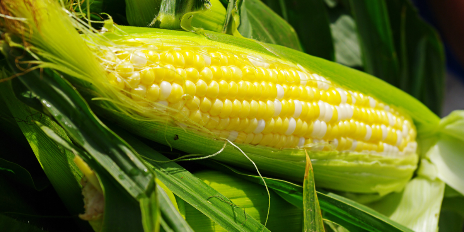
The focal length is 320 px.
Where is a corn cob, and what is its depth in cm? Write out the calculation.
Position in the image: (255, 100)
Edge pixels: (102, 63), (413, 137)
Apparent size = √((413 − 102)² + (137 − 63)²) = 320 px
Physical size ≈ 17.0 cm
Depth = focal length × physical size ÷ apparent size = 320 × 17.0 ÷ 320 = 17.0 cm
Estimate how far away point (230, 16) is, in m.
0.194
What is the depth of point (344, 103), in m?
0.208
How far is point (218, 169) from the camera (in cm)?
18.6
